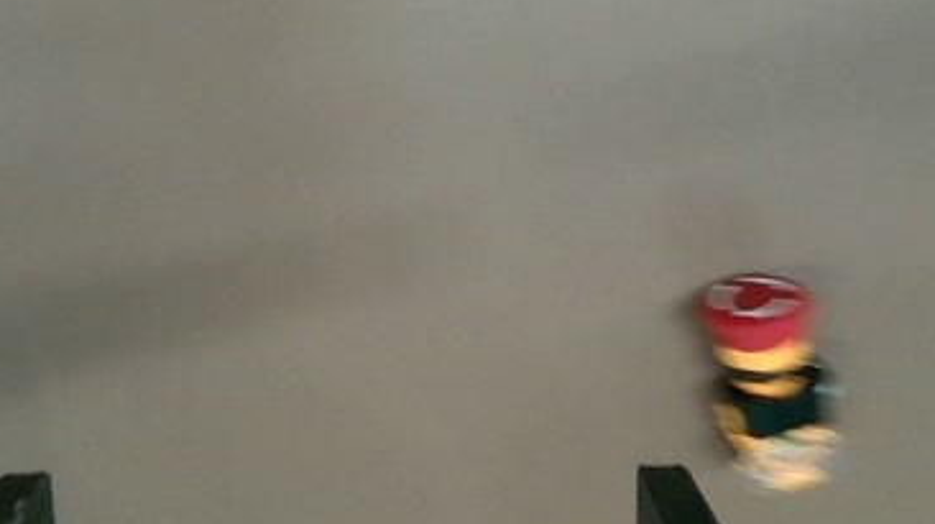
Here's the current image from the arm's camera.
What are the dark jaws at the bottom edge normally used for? They are normally used for gripping and picking up objects.
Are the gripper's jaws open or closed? Open
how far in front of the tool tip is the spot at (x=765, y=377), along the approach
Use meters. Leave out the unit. 0.196
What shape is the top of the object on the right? Round and flat
